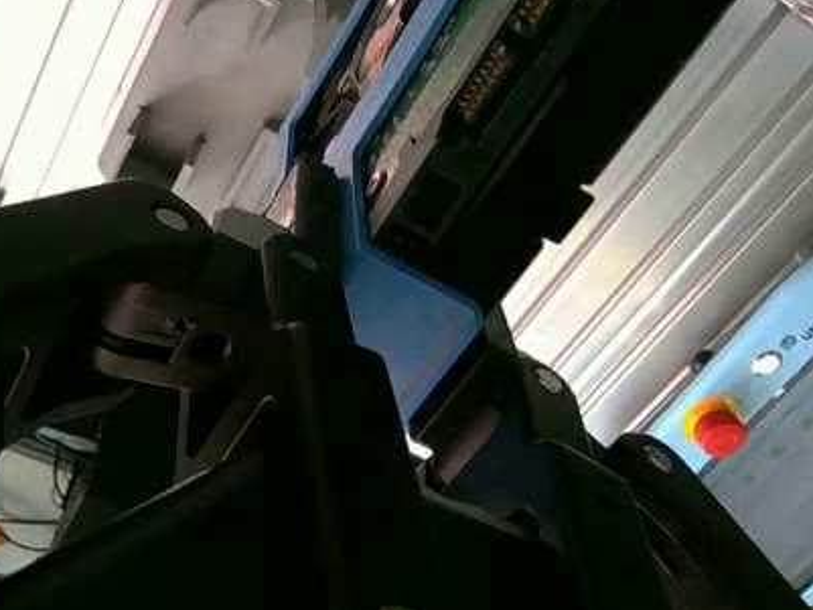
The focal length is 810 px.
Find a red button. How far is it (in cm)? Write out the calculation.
Location: (722, 434)
Endpoints: (703, 415), (738, 451)
Apparent size = sqrt((738 - 703)^2 + (451 - 415)^2) = 50 px
Actual size: about 3.1 cm
Distance = focal length * actual size / apparent size = 810 * 3.1 / 50 = 50.2 cm
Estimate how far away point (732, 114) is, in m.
0.439
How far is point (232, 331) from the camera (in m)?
0.112
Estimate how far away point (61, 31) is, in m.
0.415
